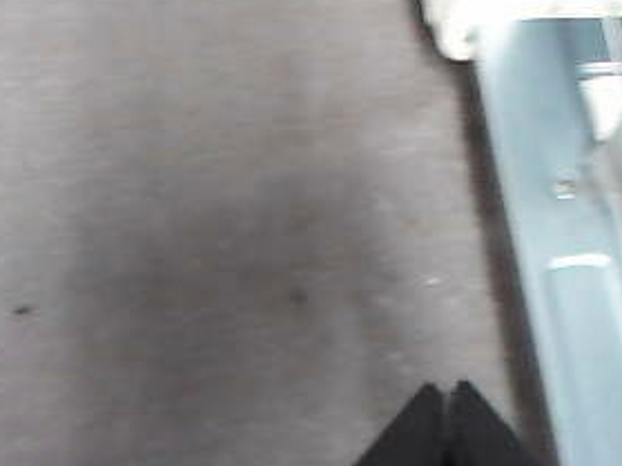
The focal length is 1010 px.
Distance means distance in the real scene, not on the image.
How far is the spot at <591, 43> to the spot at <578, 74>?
0.5 inches

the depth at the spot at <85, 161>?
12.3 inches

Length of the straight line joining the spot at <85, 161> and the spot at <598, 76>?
6.1 inches

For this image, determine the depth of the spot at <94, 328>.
11.5 inches

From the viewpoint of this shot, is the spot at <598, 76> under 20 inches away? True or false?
true

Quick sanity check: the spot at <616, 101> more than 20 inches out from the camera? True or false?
false

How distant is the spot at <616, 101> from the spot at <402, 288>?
3.4 inches

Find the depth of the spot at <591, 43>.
11.8 inches

